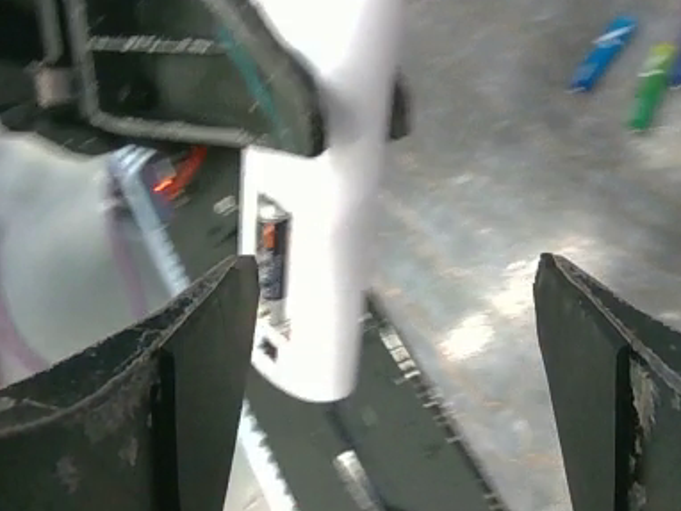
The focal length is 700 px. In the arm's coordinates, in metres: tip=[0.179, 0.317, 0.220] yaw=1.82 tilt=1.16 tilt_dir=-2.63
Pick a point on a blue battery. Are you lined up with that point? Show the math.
Blue battery: pixel (617, 32)
Where the gripper would land, going straight down: (627, 298)
Error right in the image ≈ 0.007 m
Error up in the image ≈ 0.126 m
Image right, in the arm's axes = (cos(yaw), sin(yaw)) = (cos(1.82), sin(1.82)) = (-0.247, 0.969)
Image up, in the arm's axes = (-sin(yaw), cos(yaw)) = (-0.969, -0.247)
Move = error right × image right + error up × image up = 0.007 × (-0.247, 0.969) + 0.126 × (-0.969, -0.247) = (-0.124, -0.024) m
New position = tip + move = (0.179, 0.317) + (-0.124, -0.024) = (0.055, 0.293) m
Length of the move = √((-0.124)² + (-0.024)²) = 0.126 m
Lined up (within 0.02 m)? 0.126 ≥ 0.02, so no
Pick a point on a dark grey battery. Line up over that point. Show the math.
Dark grey battery: pixel (273, 219)
Where the gripper would land, going straight down: (627, 298)
Error right in the image ≈ -0.052 m
Error up in the image ≈ 0.018 m
Image right, in the arm's axes = (cos(yaw), sin(yaw)) = (cos(1.82), sin(1.82)) = (-0.247, 0.969)
Image up, in the arm's axes = (-sin(yaw), cos(yaw)) = (-0.969, -0.247)
Move = error right × image right + error up × image up = -0.052 × (-0.247, 0.969) + 0.018 × (-0.969, -0.247) = (-0.005, -0.055) m
New position = tip + move = (0.179, 0.317) + (-0.005, -0.055) = (0.174, 0.262) m
Length of the move = √((-0.005)² + (-0.055)²) = 0.055 m
Already lined up (within 0.02 m)? 0.055 ≥ 0.02, so no
